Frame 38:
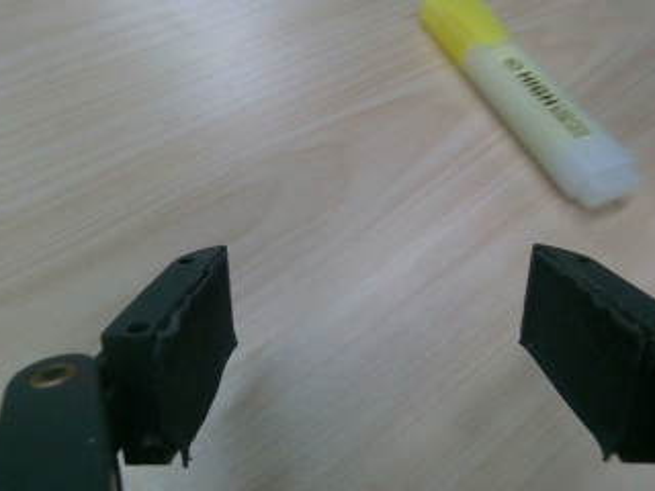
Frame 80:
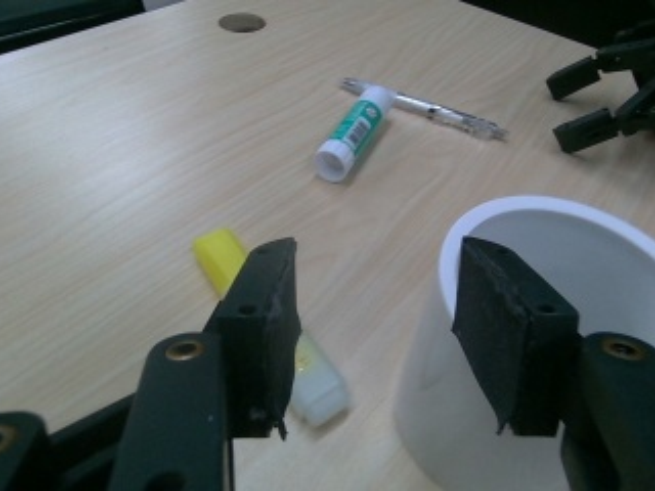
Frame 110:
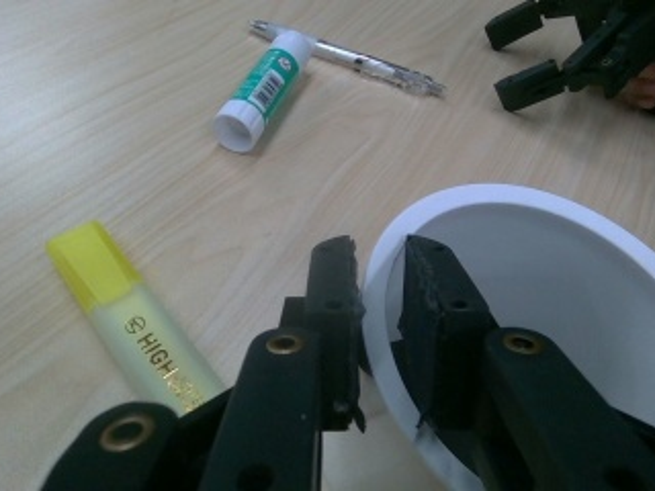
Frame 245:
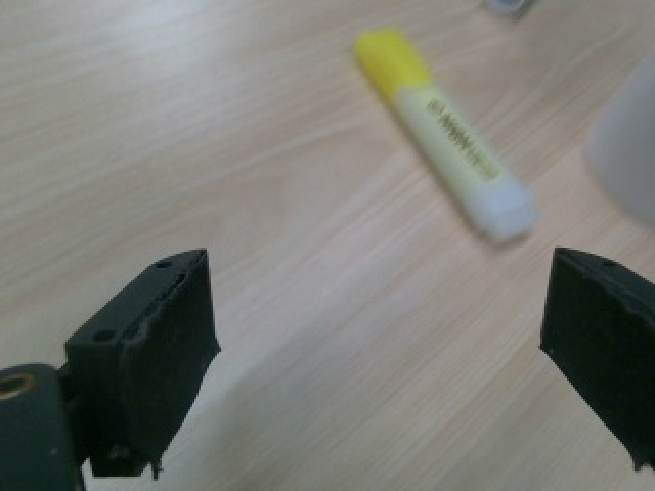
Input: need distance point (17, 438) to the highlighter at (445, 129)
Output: Somewhere around 0.176 metres.
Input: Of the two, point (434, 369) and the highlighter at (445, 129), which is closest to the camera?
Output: That's point (434, 369).
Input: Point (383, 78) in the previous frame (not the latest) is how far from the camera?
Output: About 0.315 metres.
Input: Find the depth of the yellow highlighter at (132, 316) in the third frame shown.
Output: Roughly 0.172 metres from the viewpoint.
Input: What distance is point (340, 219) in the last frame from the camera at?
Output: 0.177 metres, roughly.
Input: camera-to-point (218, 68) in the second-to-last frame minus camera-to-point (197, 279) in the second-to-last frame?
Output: Around 0.094 metres deeper.
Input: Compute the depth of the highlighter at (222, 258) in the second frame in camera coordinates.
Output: That's 0.241 metres.
